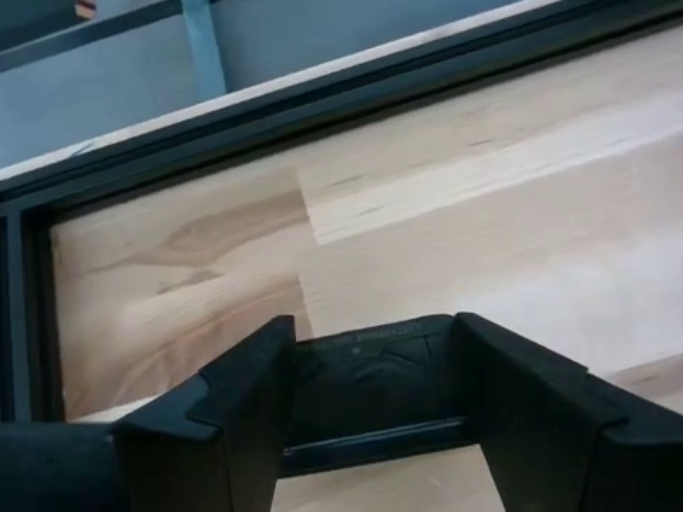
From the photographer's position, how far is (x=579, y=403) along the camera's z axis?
0.07m

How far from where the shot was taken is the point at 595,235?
0.631 feet

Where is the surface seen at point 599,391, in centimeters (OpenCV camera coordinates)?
(3.8, 2.0, 6.9)

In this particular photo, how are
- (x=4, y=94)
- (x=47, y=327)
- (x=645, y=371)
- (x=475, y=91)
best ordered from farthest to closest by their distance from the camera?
(x=4, y=94) → (x=475, y=91) → (x=47, y=327) → (x=645, y=371)

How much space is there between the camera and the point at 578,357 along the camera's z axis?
0.587ft

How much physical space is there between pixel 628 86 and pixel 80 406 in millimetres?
279

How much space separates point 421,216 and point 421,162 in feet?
0.09

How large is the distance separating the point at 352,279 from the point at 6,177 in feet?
0.55

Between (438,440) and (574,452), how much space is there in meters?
0.04

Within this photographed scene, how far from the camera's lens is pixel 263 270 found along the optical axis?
0.660ft

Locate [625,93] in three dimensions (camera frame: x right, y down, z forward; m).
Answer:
(0.127, -0.073, 0.210)

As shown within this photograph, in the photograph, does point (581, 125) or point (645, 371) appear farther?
point (581, 125)

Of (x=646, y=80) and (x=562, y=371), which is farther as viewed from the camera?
(x=646, y=80)

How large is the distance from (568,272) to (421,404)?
115 mm

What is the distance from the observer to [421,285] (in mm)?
193

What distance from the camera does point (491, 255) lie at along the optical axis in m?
0.19

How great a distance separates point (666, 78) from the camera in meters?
0.21

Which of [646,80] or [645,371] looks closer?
[645,371]

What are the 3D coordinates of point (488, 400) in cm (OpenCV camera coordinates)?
(2.8, 2.7, 8.7)

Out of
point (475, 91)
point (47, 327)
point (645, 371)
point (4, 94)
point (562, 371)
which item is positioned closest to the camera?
point (562, 371)

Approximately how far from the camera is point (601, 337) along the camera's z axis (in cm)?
18.0

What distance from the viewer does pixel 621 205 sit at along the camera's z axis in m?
0.20

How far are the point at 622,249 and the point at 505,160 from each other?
60mm
